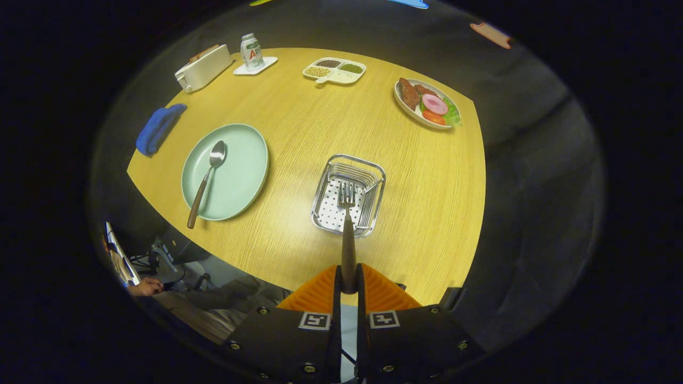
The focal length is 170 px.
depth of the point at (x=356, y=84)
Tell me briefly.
The camera depth at the point at (x=356, y=84) is 367 mm.
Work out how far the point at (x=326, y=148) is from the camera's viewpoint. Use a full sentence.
The point at (x=326, y=148) lies at roughly 315 mm from the camera.
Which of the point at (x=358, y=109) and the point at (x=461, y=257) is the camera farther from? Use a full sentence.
Of the point at (x=358, y=109) and the point at (x=461, y=257), the one with the larger depth is the point at (x=358, y=109).
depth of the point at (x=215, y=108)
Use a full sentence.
The point at (x=215, y=108) has a depth from the camera of 313 mm.
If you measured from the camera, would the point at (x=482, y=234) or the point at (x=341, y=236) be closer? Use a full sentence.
Of the point at (x=482, y=234) and the point at (x=341, y=236), nearest the camera position is the point at (x=341, y=236).
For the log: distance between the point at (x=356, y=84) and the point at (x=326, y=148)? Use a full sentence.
As the crow flies, the point at (x=356, y=84) to the point at (x=326, y=148) is 254 mm.
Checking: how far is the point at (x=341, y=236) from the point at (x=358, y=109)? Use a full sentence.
The direct distance between the point at (x=341, y=236) and the point at (x=358, y=109) works out to 311 mm.
